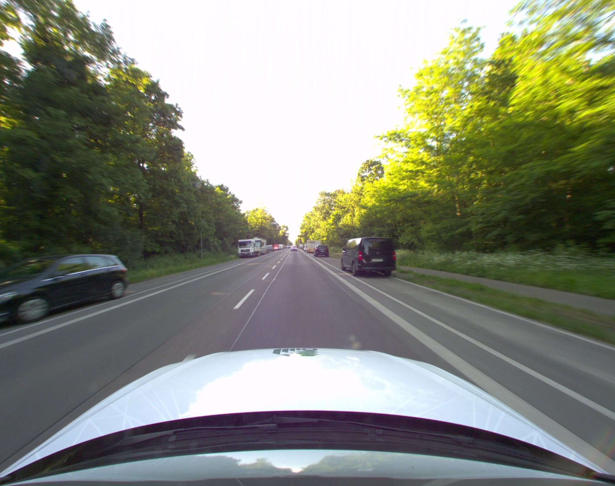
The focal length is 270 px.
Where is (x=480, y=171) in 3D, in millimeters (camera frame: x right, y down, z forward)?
(11842, -4889, 19663)

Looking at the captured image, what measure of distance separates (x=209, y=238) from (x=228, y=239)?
7.04 meters

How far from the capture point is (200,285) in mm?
11174

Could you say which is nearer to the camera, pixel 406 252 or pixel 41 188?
pixel 41 188

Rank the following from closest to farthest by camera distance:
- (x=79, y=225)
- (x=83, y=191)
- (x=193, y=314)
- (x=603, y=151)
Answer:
(x=193, y=314) < (x=603, y=151) < (x=83, y=191) < (x=79, y=225)

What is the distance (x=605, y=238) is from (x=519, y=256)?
10.2ft

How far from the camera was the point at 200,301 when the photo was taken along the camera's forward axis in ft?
25.5

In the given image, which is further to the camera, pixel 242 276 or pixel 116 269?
pixel 242 276

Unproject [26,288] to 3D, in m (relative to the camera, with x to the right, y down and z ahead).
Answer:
(-6.52, 1.03, 5.92)

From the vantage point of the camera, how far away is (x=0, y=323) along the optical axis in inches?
236

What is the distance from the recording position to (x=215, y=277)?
46.8ft

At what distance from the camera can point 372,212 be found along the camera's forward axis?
31868 millimetres

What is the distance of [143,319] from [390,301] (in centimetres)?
609

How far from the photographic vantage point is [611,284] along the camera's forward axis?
8.24 m

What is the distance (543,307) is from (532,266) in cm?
505

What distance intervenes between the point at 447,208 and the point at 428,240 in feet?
8.59

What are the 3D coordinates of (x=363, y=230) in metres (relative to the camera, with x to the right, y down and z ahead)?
(7.33, -1.67, 36.97)

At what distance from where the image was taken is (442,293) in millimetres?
8869

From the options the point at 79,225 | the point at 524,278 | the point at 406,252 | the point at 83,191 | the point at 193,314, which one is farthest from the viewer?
the point at 406,252

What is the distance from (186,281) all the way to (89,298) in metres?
5.33

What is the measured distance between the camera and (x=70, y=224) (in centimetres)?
1456

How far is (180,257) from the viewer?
31.2 metres

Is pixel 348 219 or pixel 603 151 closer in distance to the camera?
pixel 603 151
